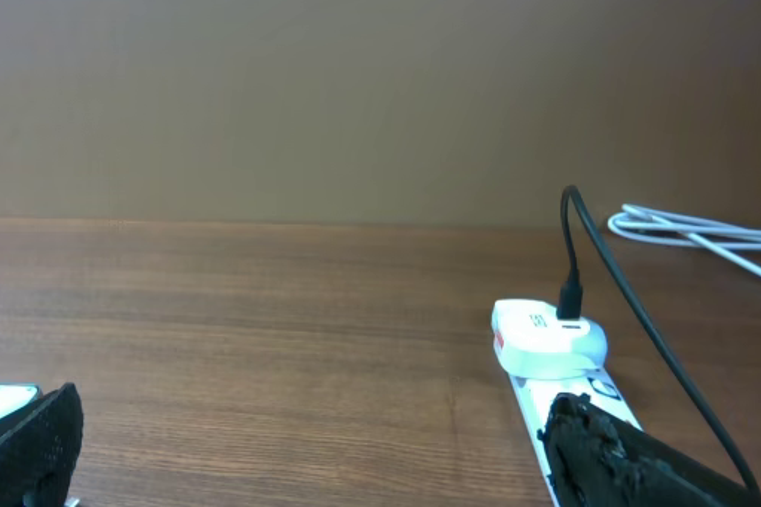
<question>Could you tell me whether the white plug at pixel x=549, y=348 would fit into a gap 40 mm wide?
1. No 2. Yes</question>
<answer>1.</answer>
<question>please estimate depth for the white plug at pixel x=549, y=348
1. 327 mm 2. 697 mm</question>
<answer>1.</answer>
